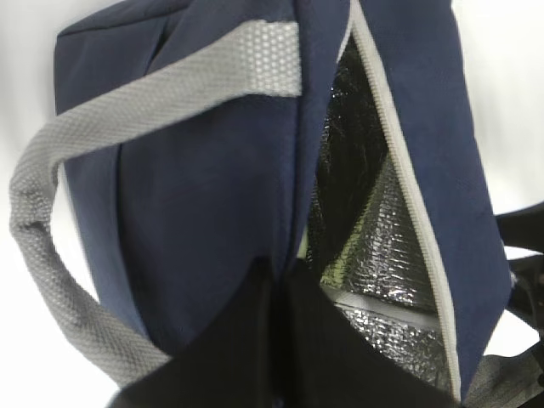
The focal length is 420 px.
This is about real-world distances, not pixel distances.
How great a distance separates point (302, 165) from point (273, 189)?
0.41 inches

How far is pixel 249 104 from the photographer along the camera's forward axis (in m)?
0.11

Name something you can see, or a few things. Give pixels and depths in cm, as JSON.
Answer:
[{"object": "navy fabric", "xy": [205, 212], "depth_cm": 13.3}]

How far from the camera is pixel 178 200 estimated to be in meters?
0.14

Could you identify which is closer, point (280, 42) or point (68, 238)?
point (280, 42)

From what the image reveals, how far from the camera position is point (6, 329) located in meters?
0.26

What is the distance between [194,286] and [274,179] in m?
0.06

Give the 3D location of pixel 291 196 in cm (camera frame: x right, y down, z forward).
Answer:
(0.5, 0.2, 11.0)

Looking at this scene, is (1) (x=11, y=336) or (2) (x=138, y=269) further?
(1) (x=11, y=336)

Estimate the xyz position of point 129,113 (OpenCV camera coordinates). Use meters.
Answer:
(-0.041, -0.022, 0.121)

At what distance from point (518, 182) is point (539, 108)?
0.08 m

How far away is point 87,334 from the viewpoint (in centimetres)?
13.8

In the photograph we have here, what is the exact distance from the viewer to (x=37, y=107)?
26.5 cm

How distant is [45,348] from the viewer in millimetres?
270

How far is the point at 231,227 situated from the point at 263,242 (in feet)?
0.05

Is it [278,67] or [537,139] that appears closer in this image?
[278,67]

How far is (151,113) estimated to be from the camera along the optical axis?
120 millimetres

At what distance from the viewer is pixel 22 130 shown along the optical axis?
0.859ft
